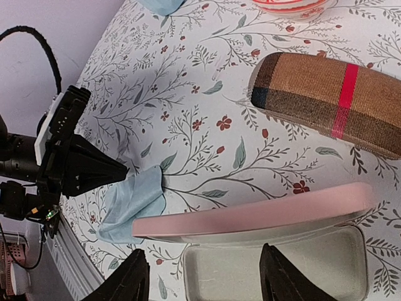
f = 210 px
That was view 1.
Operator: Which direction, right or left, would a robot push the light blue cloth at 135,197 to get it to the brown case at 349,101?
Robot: Right
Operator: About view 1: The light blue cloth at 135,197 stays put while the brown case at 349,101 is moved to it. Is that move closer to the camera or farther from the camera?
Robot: Farther
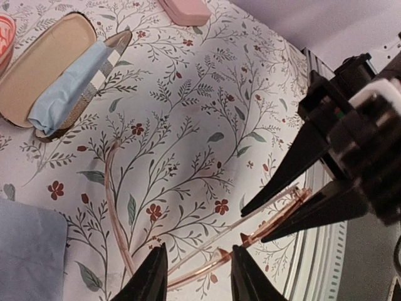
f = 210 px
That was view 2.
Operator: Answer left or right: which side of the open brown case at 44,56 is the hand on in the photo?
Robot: Right
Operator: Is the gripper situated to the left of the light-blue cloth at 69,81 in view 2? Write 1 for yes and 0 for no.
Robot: 0
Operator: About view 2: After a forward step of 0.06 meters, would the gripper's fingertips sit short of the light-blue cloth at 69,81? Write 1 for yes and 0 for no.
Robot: 1
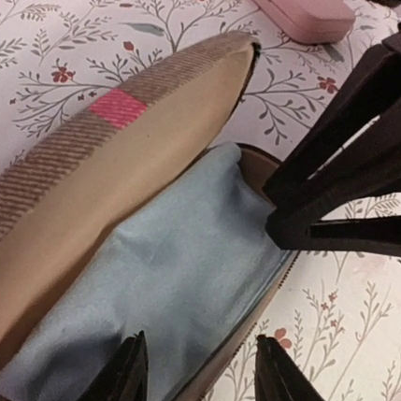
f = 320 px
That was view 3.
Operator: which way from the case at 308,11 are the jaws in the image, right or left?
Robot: Left
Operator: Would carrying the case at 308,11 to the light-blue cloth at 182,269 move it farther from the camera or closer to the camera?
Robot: Closer
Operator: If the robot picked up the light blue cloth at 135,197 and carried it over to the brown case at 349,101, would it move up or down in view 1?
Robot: Up
